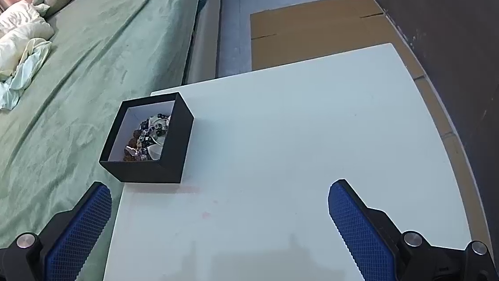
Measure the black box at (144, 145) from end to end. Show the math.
Real size ~ 13.2 cm
Edges: (137, 182), (155, 95)
Apparent size = sqrt((155 - 137)**2 + (182 - 95)**2) = 89 px
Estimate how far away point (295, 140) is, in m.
0.342
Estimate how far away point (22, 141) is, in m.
0.587
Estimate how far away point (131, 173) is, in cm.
35.8
